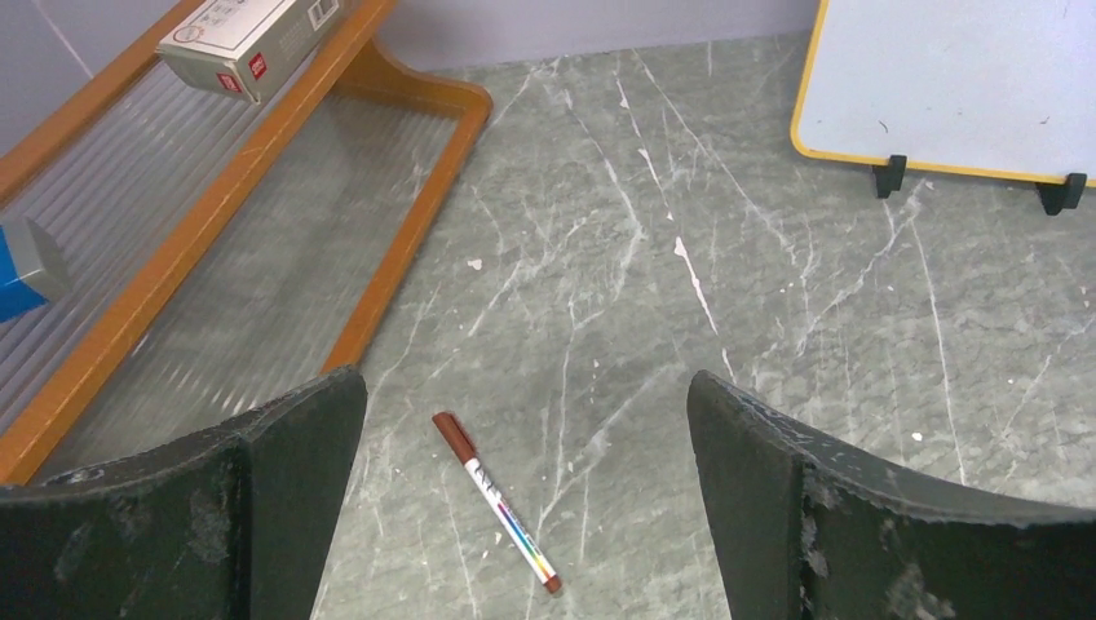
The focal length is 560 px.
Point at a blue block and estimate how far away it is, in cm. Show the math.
Location: (35, 283)
Opposite edges: (35, 225), (35, 308)
Apparent span = 308 - 225 = 83 px
Actual span ≈ 4.3 cm
Distance = focal length × actual span / apparent span = 560 × 4.3 / 83 = 29.0 cm
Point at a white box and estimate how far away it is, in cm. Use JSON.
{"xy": [238, 48], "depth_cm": 32.8}
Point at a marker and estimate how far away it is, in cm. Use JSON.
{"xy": [446, 423], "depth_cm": 40.0}
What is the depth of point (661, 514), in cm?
37.5
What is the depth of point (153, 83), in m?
0.361
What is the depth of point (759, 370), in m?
0.430
